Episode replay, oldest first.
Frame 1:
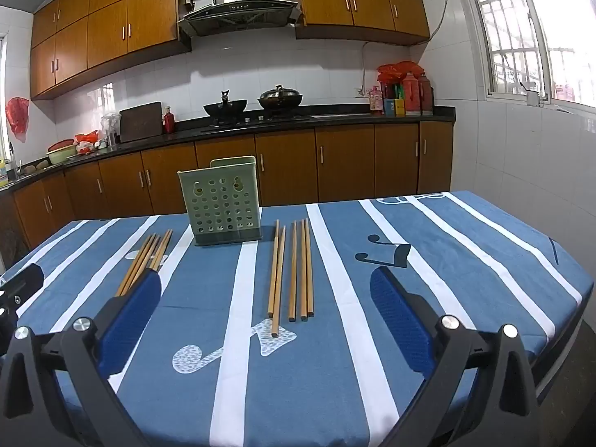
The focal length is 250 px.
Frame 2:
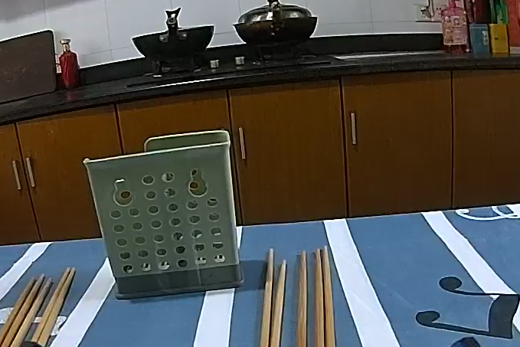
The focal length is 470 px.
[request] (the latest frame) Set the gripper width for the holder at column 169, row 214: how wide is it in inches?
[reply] 5.1 in.
